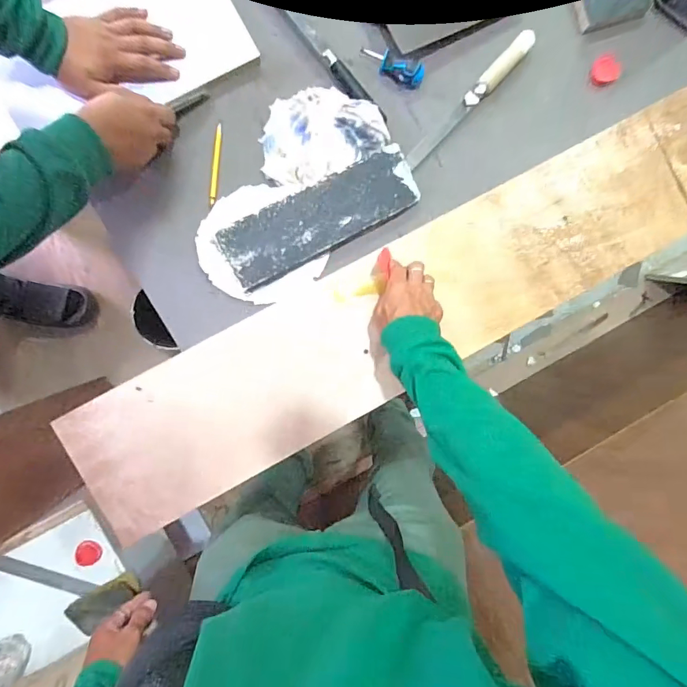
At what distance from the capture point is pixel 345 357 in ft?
2.17

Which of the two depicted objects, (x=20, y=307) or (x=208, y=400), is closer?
(x=208, y=400)

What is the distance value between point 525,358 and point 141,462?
1.15 meters

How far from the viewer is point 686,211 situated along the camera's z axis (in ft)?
2.25

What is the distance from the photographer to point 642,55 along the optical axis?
0.69 m

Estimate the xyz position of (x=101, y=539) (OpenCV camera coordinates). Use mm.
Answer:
(-431, 349, 792)

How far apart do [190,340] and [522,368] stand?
108.0 centimetres

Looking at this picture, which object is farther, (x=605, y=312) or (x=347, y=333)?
(x=605, y=312)

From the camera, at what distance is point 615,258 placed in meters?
0.68

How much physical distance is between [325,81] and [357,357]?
40.8 cm

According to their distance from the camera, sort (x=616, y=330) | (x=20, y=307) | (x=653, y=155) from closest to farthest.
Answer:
(x=653, y=155) < (x=20, y=307) < (x=616, y=330)

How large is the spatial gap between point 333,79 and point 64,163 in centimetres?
38.2

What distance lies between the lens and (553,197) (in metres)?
0.67

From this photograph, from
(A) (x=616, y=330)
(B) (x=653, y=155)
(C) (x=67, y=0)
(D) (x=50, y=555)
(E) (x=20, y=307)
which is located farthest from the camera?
(A) (x=616, y=330)

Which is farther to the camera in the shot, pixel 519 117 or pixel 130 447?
pixel 519 117

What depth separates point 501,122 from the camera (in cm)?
69.6

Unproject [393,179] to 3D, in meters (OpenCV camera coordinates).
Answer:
(0.074, -0.242, 0.656)

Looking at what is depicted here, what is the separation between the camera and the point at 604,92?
715mm

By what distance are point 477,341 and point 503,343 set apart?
2.537 feet

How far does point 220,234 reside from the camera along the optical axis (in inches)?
24.43

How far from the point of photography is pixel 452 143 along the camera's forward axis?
682 mm

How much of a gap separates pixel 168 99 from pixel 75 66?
11.8 cm

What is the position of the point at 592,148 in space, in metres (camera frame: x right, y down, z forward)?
(0.372, -0.291, 0.663)
